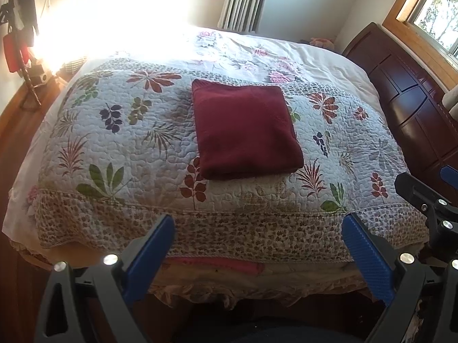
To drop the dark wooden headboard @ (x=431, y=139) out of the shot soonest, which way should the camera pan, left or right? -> left
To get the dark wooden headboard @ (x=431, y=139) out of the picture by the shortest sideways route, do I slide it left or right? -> right
